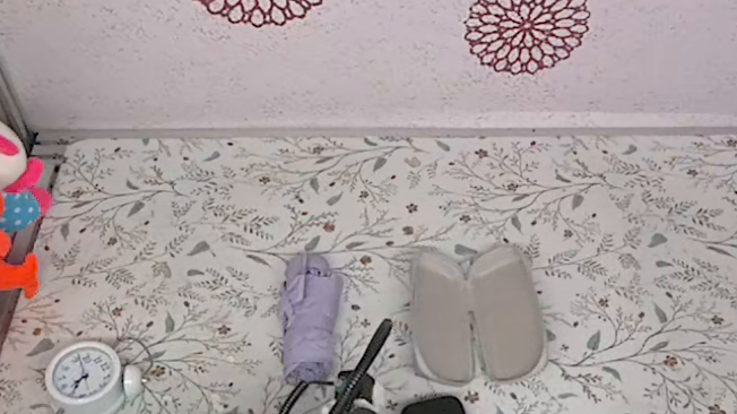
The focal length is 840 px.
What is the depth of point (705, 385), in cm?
98.4
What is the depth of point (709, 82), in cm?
123.3
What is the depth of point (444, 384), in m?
0.962
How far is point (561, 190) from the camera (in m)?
1.181
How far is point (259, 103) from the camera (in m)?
1.245
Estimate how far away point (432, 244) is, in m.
1.116
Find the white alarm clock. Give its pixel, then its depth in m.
(87, 382), 0.947 m
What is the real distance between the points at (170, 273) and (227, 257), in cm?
7.6
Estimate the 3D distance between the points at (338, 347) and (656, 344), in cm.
38.6
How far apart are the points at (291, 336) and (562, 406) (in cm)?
32.5
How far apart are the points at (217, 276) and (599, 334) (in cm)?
48.5
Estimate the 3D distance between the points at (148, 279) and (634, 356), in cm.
61.4
